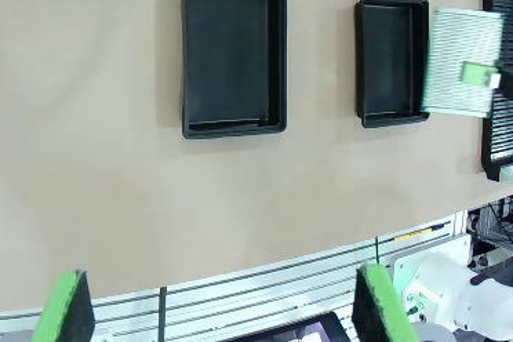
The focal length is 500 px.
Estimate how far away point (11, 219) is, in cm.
53.3
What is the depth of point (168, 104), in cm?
59.2
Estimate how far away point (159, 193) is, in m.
0.60
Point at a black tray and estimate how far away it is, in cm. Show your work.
Location: (232, 17)
Endpoints: (184, 57), (284, 57)
Size in the image = 284 − 184 = 100 px
Physical size ≈ 12.7 cm
Distance from the camera = focal length × physical size / size in the image = 500 × 12.7 / 100 = 63.5 cm
